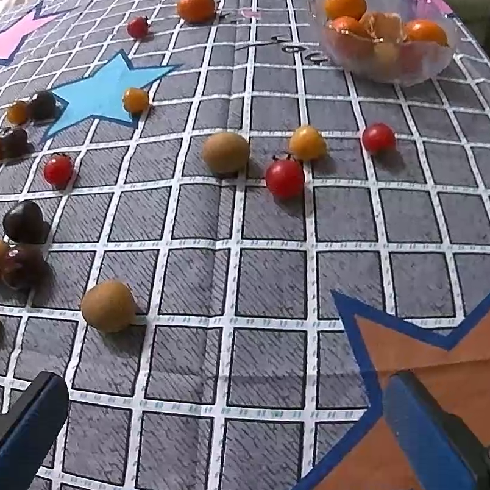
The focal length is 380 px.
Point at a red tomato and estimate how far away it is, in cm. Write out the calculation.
Pixel: (286, 175)
Endpoints: (265, 181), (303, 176)
Span in pixels = √((303 − 265)² + (181 − 176)²) = 38 px
Physical span ≈ 2.1 cm
Depth = focal length × physical span / span in pixels = 380 × 2.1 / 38 = 21.0 cm
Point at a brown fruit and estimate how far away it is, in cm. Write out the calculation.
Pixel: (106, 305)
Endpoints: (97, 284), (120, 330)
Span in pixels = √((120 − 97)² + (330 − 284)²) = 51 px
Physical span ≈ 2.4 cm
Depth = focal length × physical span / span in pixels = 380 × 2.4 / 51 = 17.9 cm
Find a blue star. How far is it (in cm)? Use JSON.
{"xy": [96, 95], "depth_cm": 28.7}
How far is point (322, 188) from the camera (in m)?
0.209
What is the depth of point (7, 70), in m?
0.357
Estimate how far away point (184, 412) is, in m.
0.160
